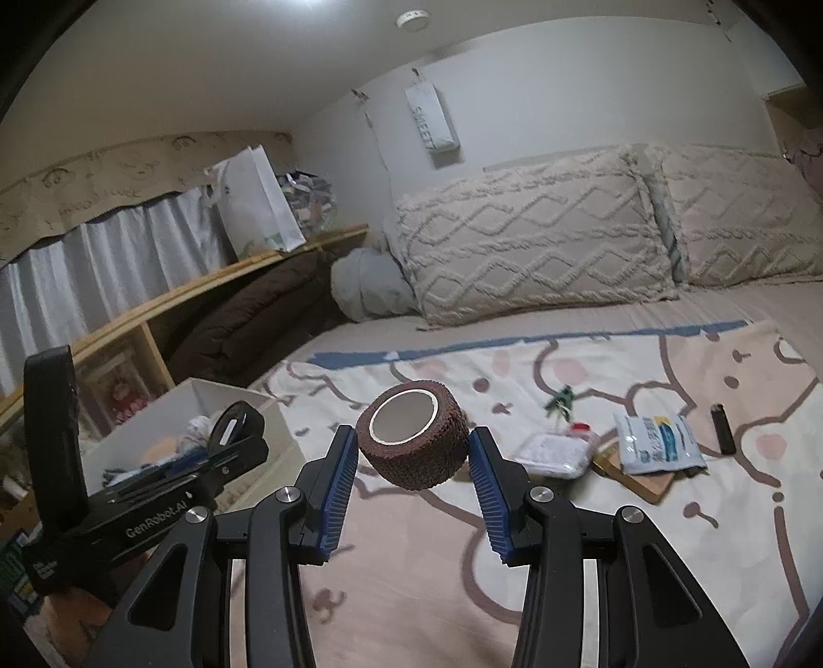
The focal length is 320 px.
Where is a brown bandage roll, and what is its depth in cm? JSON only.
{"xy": [412, 432], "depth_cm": 11.5}
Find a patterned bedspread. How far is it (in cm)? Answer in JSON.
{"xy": [415, 588], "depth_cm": 19.9}
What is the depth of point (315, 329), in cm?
96.5
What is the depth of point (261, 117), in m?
0.96
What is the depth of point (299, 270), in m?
0.89
